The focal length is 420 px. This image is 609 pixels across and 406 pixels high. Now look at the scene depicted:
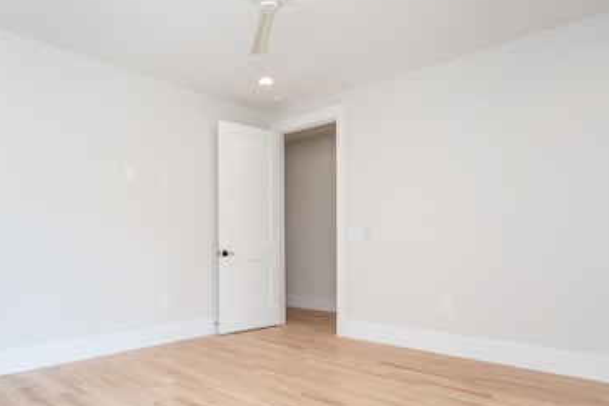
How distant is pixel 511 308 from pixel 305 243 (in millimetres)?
3578

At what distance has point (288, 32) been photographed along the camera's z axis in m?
3.44

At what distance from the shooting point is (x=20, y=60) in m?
3.32

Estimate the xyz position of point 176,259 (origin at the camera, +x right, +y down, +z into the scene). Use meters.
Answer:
(-1.39, 0.62, 4.35)

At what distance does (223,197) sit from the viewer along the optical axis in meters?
4.72

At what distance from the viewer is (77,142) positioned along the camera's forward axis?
3.62 metres

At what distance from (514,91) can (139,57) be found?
3273 mm

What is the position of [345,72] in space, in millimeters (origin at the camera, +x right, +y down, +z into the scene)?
(373, -1277, 4366)

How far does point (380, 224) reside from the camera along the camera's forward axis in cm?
452

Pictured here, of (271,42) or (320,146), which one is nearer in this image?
(271,42)

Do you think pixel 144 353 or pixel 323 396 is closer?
pixel 323 396

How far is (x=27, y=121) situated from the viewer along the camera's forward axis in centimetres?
331

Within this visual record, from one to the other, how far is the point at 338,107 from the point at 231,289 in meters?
2.41

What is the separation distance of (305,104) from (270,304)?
8.22 ft

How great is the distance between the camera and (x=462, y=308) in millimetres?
3918

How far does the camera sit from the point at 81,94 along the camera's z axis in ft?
12.1

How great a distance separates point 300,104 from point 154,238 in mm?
2423

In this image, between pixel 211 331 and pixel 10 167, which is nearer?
pixel 10 167

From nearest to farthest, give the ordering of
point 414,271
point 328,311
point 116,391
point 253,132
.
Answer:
point 116,391 → point 414,271 → point 253,132 → point 328,311

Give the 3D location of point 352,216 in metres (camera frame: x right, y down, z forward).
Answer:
(0.50, 0.17, 4.75)

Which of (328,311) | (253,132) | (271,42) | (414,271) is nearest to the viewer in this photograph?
(271,42)

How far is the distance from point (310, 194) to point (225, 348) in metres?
3.33

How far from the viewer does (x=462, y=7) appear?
10.6 feet
